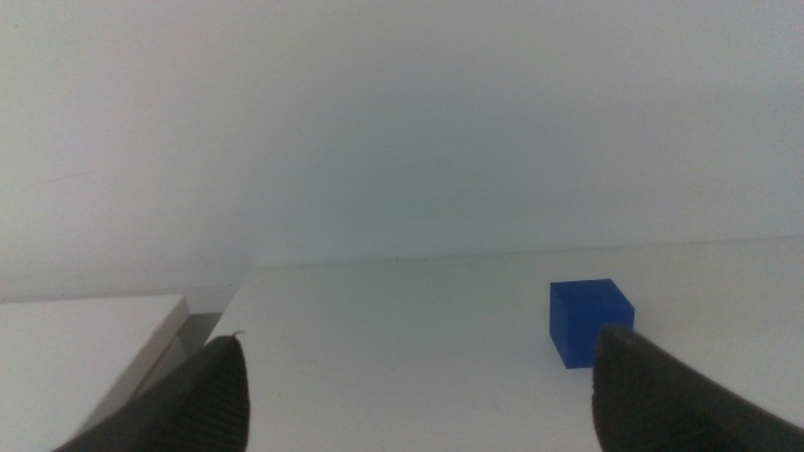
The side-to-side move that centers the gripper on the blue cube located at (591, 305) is 14.3 cm right.
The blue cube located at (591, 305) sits 44.2 cm from the camera.
